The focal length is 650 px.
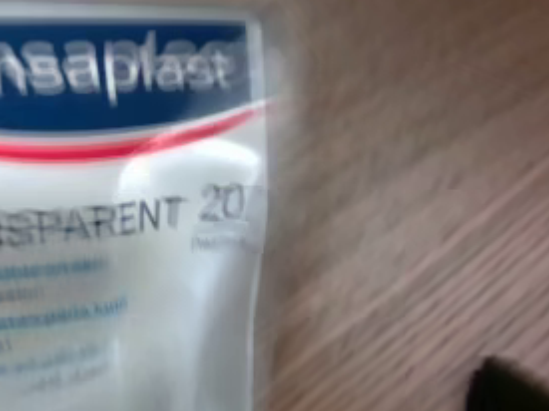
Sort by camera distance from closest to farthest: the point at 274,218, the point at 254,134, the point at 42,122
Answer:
the point at 42,122, the point at 254,134, the point at 274,218

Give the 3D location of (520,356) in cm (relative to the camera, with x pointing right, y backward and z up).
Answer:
(8.0, -23.7, -5.0)

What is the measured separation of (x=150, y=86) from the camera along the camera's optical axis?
115mm

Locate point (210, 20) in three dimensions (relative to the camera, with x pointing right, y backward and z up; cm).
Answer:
(-1.2, -12.3, 3.6)

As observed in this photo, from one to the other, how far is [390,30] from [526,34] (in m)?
0.06

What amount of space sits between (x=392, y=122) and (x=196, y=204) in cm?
8.6

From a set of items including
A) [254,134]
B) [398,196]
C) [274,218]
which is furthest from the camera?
[398,196]

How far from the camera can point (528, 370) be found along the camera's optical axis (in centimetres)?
24.1

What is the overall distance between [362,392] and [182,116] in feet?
0.38

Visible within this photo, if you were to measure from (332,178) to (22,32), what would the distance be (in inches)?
3.87

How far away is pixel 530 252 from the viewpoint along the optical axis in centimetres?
23.2

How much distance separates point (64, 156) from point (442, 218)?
13.1cm

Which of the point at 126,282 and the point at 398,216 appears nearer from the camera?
the point at 126,282

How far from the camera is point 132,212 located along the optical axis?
11.4 cm

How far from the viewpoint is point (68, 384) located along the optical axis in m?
0.12

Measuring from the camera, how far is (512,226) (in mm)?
225

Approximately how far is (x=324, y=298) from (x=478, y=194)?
0.06m

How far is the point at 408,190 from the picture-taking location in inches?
7.75

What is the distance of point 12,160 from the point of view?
102 mm

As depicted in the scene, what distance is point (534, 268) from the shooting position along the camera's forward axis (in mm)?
234

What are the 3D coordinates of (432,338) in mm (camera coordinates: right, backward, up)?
(46, -212, -40)
